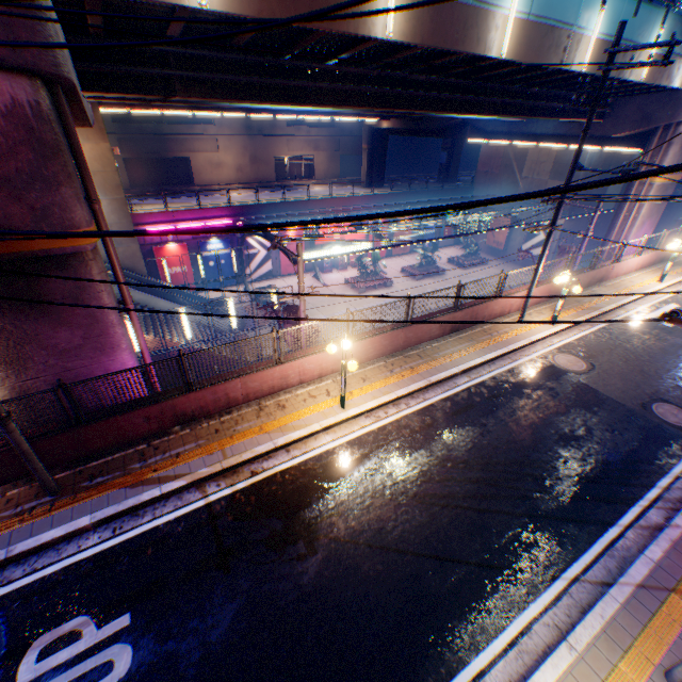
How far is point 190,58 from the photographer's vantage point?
34.0 ft

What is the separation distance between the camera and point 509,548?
7.19 meters

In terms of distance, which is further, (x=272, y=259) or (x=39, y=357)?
(x=272, y=259)

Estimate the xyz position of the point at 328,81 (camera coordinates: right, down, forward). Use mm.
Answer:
(-453, -9595, 12609)

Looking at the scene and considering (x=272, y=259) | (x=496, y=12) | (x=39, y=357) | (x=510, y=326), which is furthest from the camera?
(x=272, y=259)

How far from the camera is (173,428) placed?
9.42m

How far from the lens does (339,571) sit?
673cm

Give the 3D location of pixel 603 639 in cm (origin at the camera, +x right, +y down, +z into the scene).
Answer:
(444, 505, 576)

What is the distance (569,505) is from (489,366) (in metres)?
5.51

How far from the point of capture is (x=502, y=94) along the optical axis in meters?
16.8

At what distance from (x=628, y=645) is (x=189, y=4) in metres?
14.9

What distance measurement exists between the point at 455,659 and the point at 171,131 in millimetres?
51804

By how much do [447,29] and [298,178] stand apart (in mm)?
47010

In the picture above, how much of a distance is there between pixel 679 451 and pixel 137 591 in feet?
44.9

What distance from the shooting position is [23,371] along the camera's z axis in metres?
8.43

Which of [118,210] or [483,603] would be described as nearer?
[483,603]

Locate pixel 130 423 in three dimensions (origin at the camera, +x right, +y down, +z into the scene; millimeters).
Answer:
(-5396, 2117, 8742)

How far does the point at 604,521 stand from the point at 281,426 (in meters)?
8.06

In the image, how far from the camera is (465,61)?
13.2 meters

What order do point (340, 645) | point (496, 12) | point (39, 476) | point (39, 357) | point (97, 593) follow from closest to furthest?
point (340, 645), point (97, 593), point (39, 476), point (39, 357), point (496, 12)

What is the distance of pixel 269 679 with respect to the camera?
5.41m

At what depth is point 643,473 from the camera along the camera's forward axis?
8852 mm

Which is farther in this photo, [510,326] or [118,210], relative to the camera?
[118,210]
